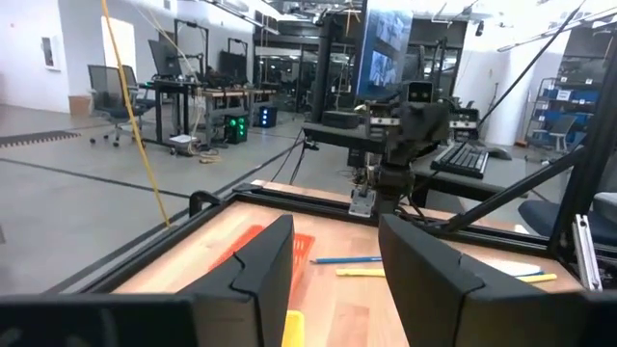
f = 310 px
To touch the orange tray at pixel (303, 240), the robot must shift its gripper 1.0 inches to the left, 8.8 inches down and 14.0 inches forward.
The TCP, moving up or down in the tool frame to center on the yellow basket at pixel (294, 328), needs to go 8.8 inches down.
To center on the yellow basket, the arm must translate left.
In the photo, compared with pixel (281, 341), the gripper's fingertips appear higher.
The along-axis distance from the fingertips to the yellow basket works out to 6.8 inches.
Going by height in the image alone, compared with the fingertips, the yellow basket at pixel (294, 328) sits lower.
